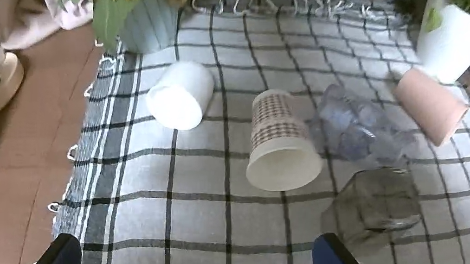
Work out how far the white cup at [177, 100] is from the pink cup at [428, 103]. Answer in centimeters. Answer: 34 cm.
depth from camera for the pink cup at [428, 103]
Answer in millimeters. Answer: 292 mm.
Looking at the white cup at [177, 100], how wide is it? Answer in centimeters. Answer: 6 cm.
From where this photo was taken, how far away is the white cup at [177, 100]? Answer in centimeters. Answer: 32 cm.
